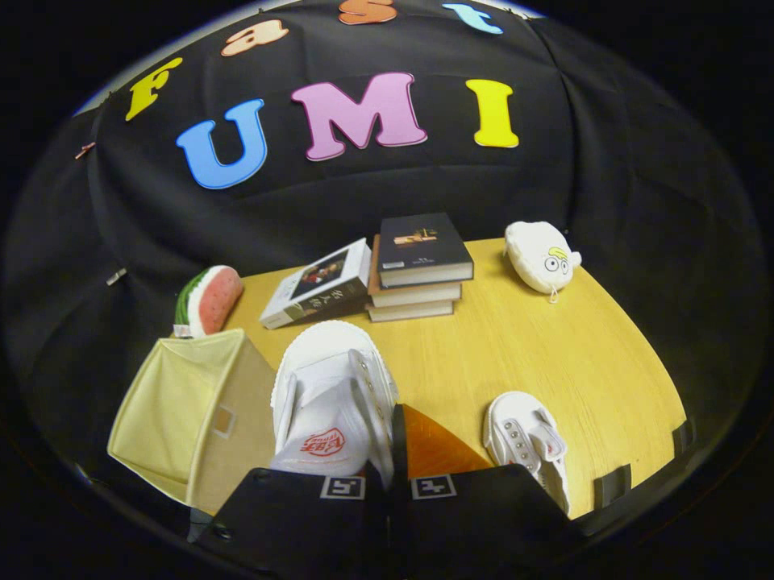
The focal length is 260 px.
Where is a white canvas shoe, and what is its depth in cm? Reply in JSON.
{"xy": [522, 440], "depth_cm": 21.7}
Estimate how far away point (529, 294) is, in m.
0.499
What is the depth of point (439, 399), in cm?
35.4
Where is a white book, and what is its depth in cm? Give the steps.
Position in the image: (430, 308)
Endpoints: (369, 314), (452, 308)
Size in the image = √((452 − 369)² + (314 − 308)²) = 83 px
True size ≈ 16.1 cm
Depth = focal length × true size / size in the image = 260 × 16.1 / 83 = 50.4 cm
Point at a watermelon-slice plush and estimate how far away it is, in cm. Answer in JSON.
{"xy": [207, 299], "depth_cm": 55.6}
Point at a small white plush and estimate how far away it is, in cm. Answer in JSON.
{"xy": [544, 260], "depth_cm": 46.1}
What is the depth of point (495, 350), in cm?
40.4
